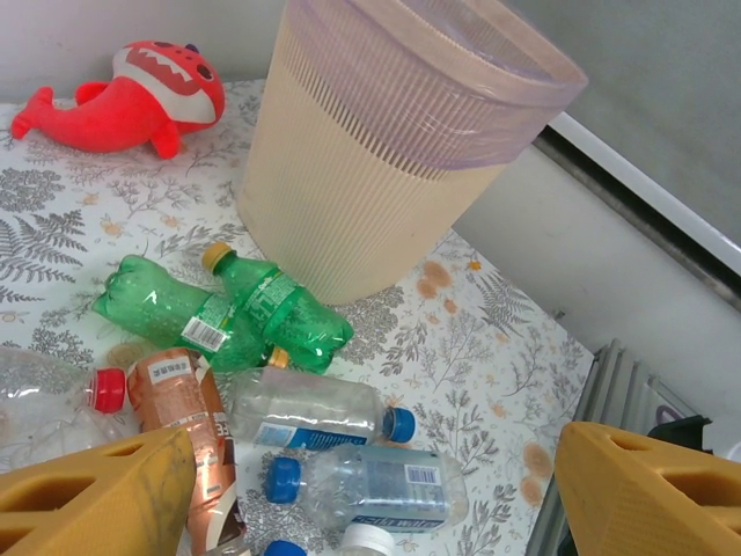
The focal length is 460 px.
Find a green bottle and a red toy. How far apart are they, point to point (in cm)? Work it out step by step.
Green bottle: at (163, 309), depth ≈ 35.6 cm
Red toy: at (163, 93), depth ≈ 50.3 cm
Difference across the image ≈ 24.0 cm
Depth difference = 50.3 - 35.6 = 14.7 cm
Straight-line distance = sqrt(difference across the image^2 + depth difference^2) = sqrt(24.0^2 + 14.7^2) = 28.1 cm
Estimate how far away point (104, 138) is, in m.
0.483
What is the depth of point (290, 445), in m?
0.357
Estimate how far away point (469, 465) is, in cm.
45.9
